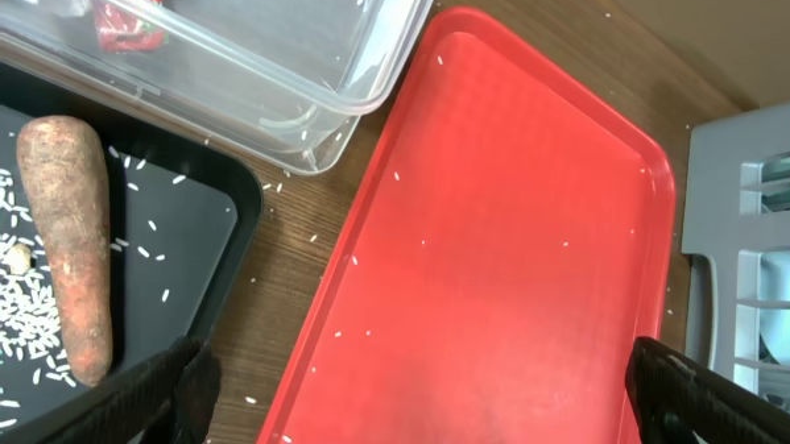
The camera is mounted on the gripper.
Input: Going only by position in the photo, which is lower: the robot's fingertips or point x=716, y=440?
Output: point x=716, y=440
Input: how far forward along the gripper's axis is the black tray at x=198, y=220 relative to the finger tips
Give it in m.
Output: about 0.144 m
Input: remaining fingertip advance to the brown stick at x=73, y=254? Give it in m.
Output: about 0.099 m
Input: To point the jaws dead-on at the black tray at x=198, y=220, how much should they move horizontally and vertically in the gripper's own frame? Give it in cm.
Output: 12.7 cm left; 4.1 cm down
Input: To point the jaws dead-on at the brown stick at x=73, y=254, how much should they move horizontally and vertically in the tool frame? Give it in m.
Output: 0.165 m left; 0.036 m down
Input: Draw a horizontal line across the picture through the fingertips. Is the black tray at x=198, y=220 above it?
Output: yes
